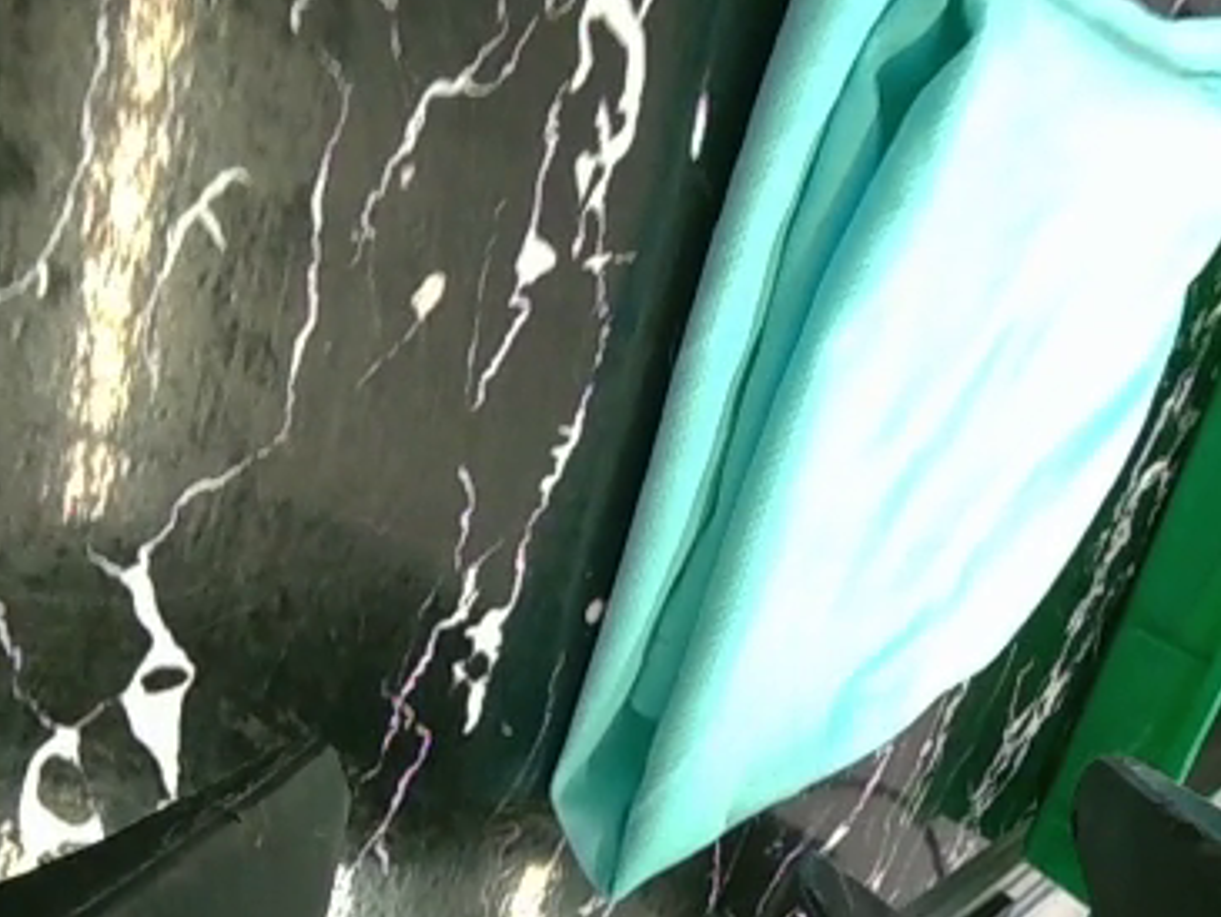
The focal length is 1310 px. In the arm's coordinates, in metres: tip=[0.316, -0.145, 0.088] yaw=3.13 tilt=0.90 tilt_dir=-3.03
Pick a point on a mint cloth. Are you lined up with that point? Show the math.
Mint cloth: at (998, 169)
Going straight down, the gripper lands at: (280, 501)
Offset right in the picture ≈ 0.150 m
Offset up in the picture ≈ 0.003 m
Picture right, in the arm's axes = (cos(yaw), sin(yaw)) = (cos(3.13), sin(3.13)) = (-1.000, 0.012)
Picture up, in the arm's axes = (-sin(yaw), cos(yaw)) = (-0.012, -1.000)
Move = offset right * picture right + offset up * picture up = 0.150 * (-1.000, 0.012) + 0.003 * (-0.012, -1.000) = (-0.150, -0.001) m
Target = tip + move = (0.316, -0.145) + (-0.150, -0.001) = (0.166, -0.146) m
Length of the move = sqrt((-0.150)^2 + (-0.001)^2) = 0.150 m
Lined up (within 0.02 m)? 0.150 >= 0.02, so no
